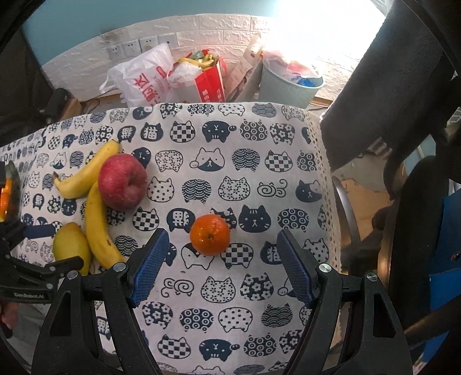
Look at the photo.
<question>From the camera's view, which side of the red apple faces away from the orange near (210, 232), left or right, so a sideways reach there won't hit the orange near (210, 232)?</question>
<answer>Left.</answer>
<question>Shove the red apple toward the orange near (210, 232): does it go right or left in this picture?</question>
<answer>Right.</answer>
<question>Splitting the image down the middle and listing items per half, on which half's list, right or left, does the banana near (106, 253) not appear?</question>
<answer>Right.</answer>
